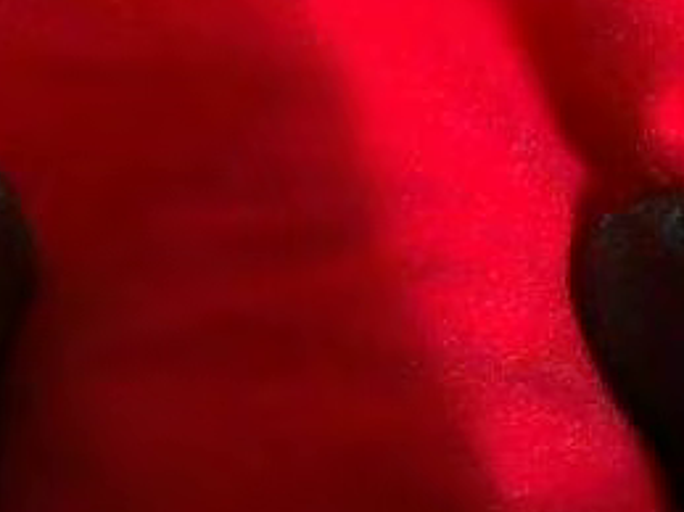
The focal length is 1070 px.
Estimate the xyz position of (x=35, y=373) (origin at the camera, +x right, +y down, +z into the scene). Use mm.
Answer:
(-27, 10, 94)

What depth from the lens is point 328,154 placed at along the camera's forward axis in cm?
10.0

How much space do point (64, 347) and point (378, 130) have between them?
3.5cm

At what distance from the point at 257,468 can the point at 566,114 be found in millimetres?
46

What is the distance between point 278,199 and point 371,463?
0.026 m

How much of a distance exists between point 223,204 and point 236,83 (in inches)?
0.52

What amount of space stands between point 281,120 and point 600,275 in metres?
0.032

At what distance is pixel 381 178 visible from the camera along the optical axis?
3.91 inches

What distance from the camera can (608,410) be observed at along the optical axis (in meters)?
0.093

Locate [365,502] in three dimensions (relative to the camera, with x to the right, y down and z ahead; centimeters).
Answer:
(0.2, 1.8, 8.4)

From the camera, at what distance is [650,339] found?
9.2 centimetres

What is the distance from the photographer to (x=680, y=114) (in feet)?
0.333

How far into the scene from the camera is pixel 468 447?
0.285 ft

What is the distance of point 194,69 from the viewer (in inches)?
4.19

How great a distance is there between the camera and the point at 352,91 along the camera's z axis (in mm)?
103

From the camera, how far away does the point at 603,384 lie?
0.313ft

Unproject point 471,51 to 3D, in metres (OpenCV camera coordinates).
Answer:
(0.013, -0.021, 0.108)
